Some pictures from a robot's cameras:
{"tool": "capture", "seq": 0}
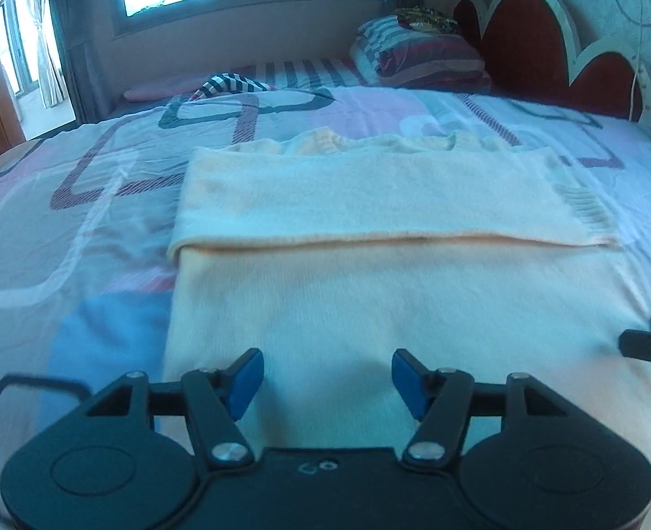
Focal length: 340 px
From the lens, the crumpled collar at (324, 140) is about 13 inches away.
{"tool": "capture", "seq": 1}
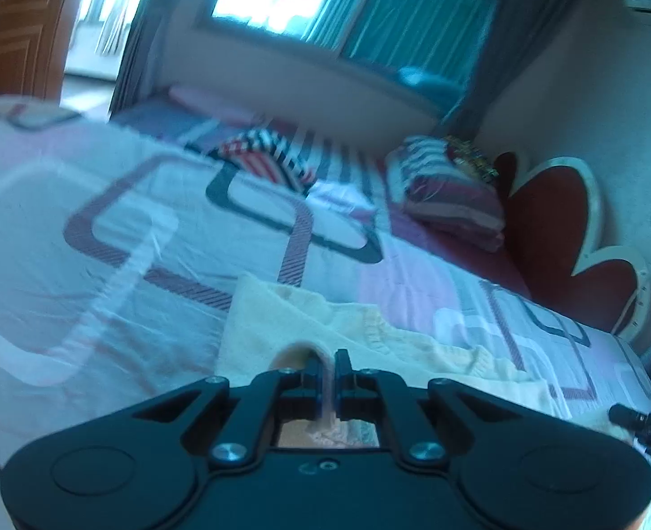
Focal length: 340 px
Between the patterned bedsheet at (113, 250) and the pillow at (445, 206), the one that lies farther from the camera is the pillow.
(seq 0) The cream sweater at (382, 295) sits 7 inches from the camera.
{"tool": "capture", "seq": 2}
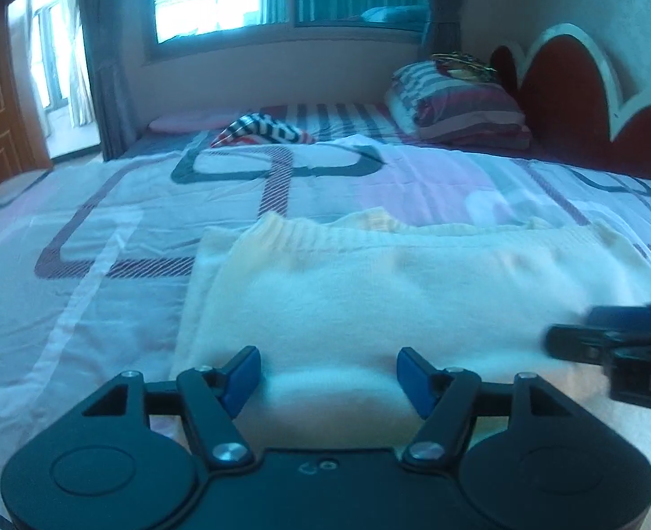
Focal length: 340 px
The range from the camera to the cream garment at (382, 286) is 8 inches.
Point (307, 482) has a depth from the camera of 2 inches.
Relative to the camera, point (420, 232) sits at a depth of 10 inches.
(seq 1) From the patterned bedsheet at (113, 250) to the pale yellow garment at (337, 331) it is 9 inches.
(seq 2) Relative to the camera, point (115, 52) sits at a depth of 52 inches.
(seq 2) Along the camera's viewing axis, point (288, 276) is 8 inches out.
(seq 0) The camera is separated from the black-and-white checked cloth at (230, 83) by 33 inches.
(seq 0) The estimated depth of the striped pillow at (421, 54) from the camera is 44 inches.
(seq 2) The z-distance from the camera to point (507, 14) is 50 inches.
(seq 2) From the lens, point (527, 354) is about 6 inches away.
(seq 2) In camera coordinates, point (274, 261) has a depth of 9 inches.
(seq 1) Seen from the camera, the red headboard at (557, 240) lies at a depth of 47 inches.
